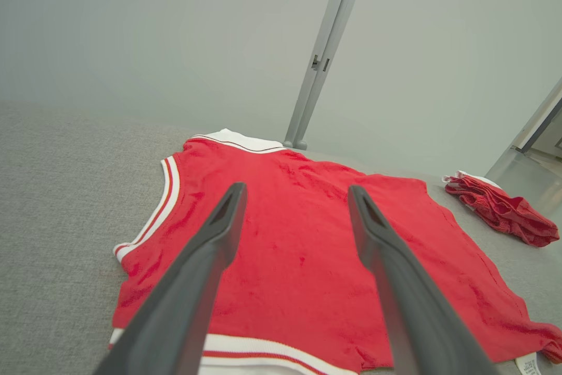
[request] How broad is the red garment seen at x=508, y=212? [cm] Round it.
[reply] approximately 6 centimeters
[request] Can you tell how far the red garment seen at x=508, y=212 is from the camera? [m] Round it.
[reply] approximately 0.40 meters
